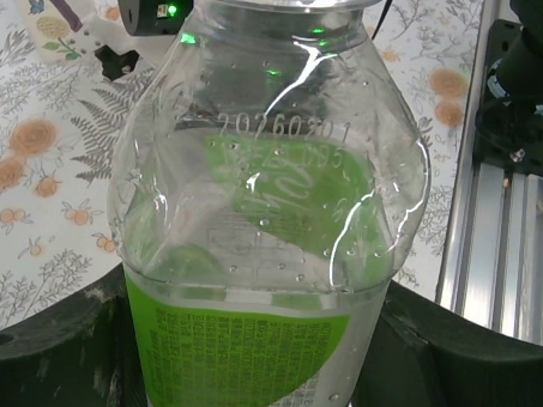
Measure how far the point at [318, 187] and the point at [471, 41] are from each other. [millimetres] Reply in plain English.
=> 526 mm
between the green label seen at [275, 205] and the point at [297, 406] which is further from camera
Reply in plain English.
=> Probably the point at [297, 406].
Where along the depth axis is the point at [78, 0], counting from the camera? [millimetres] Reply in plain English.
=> It's about 409 mm away.
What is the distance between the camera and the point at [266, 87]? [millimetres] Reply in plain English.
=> It's roughly 74 mm from the lens.
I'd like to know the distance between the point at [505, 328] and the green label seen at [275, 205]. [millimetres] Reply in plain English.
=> It's about 357 mm.
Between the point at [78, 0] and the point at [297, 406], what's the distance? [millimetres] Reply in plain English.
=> About 425 mm apart.
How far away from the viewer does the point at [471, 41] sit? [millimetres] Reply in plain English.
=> Estimated at 523 mm.
